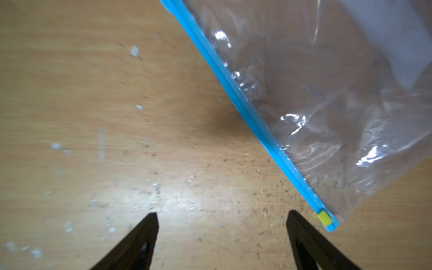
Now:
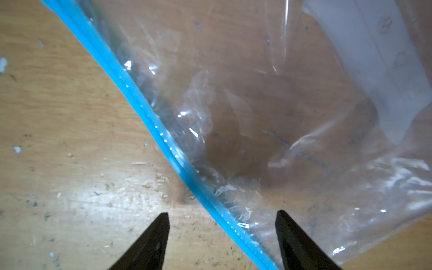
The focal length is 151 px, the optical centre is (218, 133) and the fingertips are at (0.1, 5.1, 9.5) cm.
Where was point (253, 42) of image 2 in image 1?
[294, 23]
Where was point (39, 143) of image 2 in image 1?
[152, 102]
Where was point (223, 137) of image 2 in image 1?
[274, 92]
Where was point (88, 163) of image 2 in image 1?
[181, 115]
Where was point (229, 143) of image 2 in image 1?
[278, 97]
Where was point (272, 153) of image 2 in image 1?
[310, 103]
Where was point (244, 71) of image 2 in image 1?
[288, 44]
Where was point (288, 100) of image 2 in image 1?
[321, 62]
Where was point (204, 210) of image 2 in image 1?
[260, 148]
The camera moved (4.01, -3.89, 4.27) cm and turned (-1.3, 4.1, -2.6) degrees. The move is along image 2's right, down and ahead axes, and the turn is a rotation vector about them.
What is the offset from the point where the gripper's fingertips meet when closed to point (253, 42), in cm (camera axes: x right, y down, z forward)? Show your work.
Same point in image 1: (294, 23)
Lens distortion: small
Corrected for the turn = (294, 23) rotated by (1.3, -4.1, 2.6) degrees = (287, 25)
Parallax in x = 287 − 253 = 34 px
Pixels from centre = 287 − 218 = 69 px
Depth = (focal length × move right − pixels from centre × move ahead) / parallax = (151 × 4.01 − 69 × 4.27) / 34 = (605.51 − 294.63) / 34 = 310.88 / 34 = 9.1 cm
Right of the camera ≈ 2.1 cm
Down from the camera ≈ -5.1 cm
Offset = (right, down, depth) − fingertips = (2.1, -5.1, 9.1) − (0.1, 5.1, 9.5) = (2.0, -10.2, -0.4) cm
Would closing now pinch that exact spot? no
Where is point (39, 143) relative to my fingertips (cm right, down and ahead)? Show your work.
Same point in image 1: (152, 102)
Lens distortion: small
Corrected for the turn = (152, 102) rotated by (1.3, -4.1, 2.6) degrees = (140, 94)
Parallax in x = 140 − 39 = 101 px
Pixels from centre = 140 − 218 = -78 px
Depth = (focal length × move right − pixels from centre × move ahead) / parallax = (151 × 4.01 − (-78) × 4.27) / 101 = (605.51 − (-333.06)) / 101 = 938.57 / 101 = 9.3 cm
Right of the camera = (x − centre x) × depth / focal length = (39 − 218) × 9.3 / 151 = -11.0 cm
Down from the camera = (y − centre y) × depth / focal length = (143 − 133) × 9.3 / 151 = 0.6 cm
Offset = (right, down, depth) − fingertips = (-11.0, 0.6, 9.3) − (0.1, 5.1, 9.5) = (-11.1, -4.5, -0.2) cm
Would closing now pinch that exact spot? no
